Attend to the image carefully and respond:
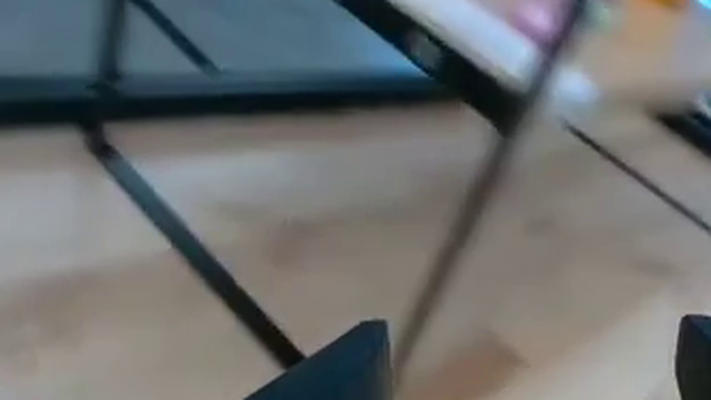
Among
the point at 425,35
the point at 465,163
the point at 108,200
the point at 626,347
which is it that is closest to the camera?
the point at 425,35

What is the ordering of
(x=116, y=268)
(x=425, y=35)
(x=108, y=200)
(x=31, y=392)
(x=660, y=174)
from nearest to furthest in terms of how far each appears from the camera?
(x=425, y=35), (x=31, y=392), (x=116, y=268), (x=108, y=200), (x=660, y=174)

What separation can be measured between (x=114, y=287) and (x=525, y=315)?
0.197 m

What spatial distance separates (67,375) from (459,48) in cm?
17.2

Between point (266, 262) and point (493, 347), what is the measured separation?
0.376 ft

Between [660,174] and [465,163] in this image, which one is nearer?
[465,163]

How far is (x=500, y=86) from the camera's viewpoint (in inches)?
6.81

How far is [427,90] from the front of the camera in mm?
564

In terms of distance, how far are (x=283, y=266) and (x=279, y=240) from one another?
1.8 cm

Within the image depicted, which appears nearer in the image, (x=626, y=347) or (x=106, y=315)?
(x=106, y=315)

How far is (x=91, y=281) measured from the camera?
28.8cm

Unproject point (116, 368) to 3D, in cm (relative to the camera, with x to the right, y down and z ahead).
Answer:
(-8.2, 6.0, 25.7)

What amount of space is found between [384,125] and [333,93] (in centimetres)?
4.1

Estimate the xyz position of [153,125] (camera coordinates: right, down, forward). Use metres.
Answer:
(-0.105, -0.039, 0.393)

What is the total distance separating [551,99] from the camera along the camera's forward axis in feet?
0.639

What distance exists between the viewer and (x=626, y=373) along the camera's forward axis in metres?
0.344

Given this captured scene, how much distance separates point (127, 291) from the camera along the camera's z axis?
28.8 centimetres

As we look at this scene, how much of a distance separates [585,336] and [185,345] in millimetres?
206

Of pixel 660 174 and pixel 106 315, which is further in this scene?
pixel 660 174

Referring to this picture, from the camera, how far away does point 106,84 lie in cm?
35.0

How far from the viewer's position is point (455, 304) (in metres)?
0.346

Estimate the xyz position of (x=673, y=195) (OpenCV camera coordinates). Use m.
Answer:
(0.273, -0.004, 0.563)

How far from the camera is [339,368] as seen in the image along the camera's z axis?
8.7cm
